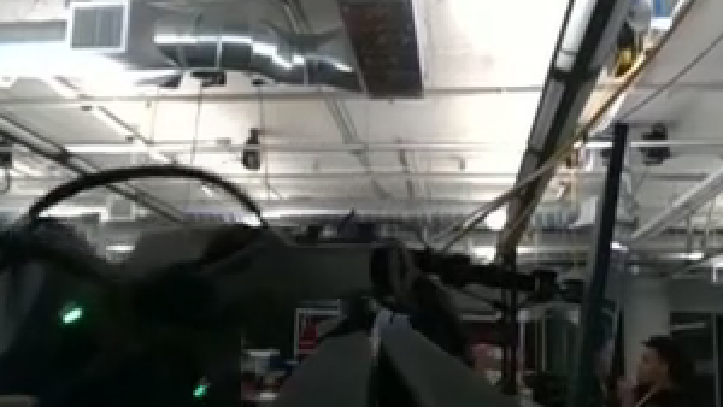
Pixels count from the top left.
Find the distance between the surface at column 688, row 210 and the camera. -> 4.47 m
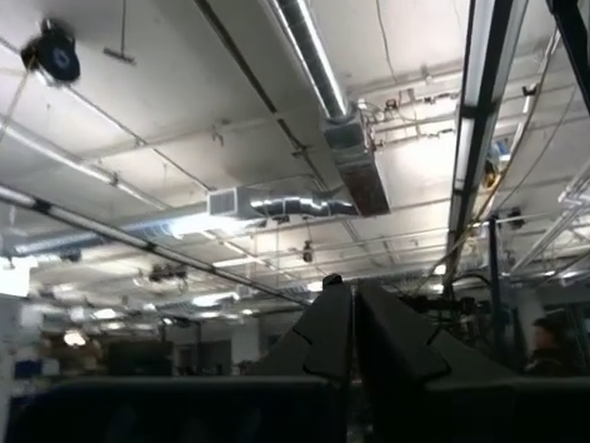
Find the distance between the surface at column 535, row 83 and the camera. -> 2.31 m
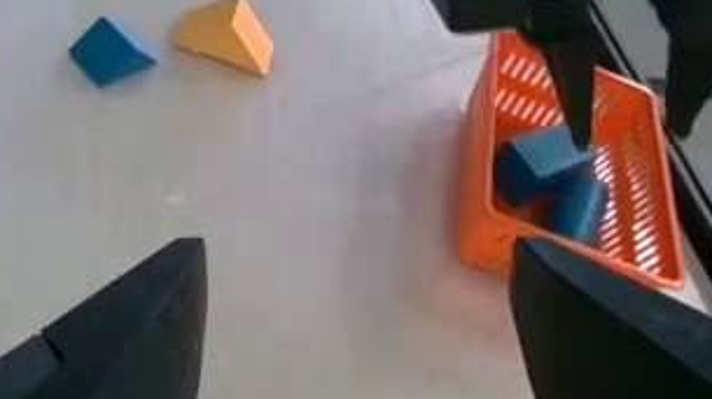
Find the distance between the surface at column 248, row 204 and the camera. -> 0.39 m
